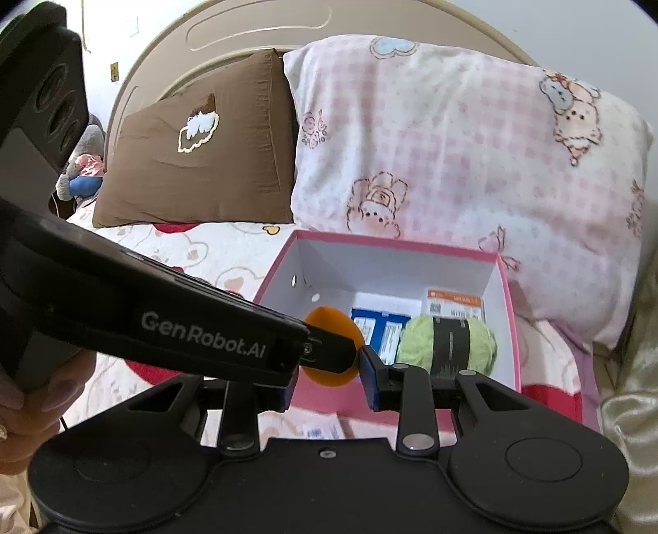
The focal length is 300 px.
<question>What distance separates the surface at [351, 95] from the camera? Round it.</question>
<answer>about 41 centimetres</answer>
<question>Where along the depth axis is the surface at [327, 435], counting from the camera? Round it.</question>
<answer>about 29 centimetres</answer>
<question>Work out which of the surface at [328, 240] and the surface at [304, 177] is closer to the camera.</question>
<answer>the surface at [328, 240]</answer>
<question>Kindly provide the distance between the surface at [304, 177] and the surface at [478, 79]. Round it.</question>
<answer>about 34 centimetres</answer>
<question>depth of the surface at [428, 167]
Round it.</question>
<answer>about 41 centimetres</answer>
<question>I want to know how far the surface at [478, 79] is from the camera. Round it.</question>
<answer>about 32 centimetres</answer>
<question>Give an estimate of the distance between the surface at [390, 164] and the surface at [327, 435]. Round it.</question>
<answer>about 38 centimetres</answer>
